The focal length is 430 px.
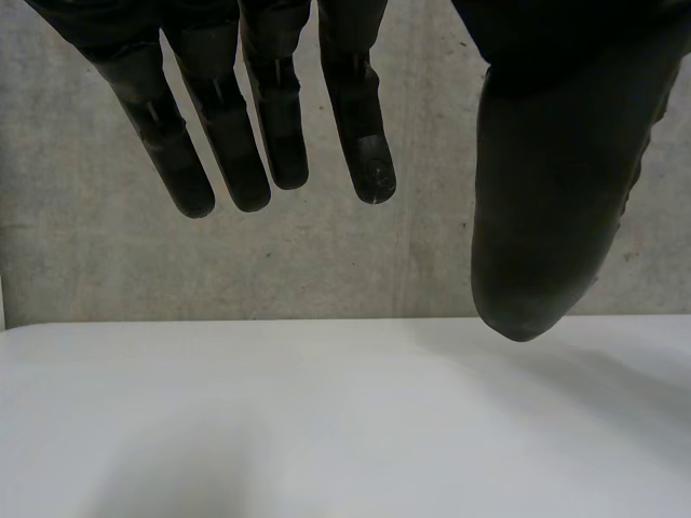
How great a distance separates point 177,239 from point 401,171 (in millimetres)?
347

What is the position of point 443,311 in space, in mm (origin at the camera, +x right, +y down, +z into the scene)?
(159, 80, 696)

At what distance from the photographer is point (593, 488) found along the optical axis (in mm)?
310

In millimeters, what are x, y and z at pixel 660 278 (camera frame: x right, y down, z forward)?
(566, 29, 758)

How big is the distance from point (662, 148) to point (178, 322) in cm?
84.3

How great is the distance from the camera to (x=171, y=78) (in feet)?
1.889

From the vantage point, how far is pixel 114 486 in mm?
295

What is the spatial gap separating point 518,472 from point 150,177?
1.853 ft

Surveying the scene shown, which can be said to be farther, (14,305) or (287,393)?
(14,305)

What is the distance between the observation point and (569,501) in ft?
0.971

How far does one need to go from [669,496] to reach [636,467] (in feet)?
0.102

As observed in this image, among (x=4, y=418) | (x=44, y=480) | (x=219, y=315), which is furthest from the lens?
(x=219, y=315)

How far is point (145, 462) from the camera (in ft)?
1.054

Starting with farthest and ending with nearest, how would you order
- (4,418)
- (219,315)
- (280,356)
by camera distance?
(219,315), (280,356), (4,418)

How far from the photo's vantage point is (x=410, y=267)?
0.676 metres

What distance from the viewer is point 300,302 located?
0.655m

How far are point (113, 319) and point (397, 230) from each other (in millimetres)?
442

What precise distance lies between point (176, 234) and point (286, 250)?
16.0 centimetres

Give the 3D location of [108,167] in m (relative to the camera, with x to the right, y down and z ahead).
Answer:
(-0.329, -0.131, 0.582)

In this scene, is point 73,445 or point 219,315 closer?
point 73,445

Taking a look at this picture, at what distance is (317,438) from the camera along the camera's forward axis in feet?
1.180

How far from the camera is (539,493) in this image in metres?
0.302

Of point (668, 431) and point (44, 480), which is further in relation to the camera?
point (668, 431)
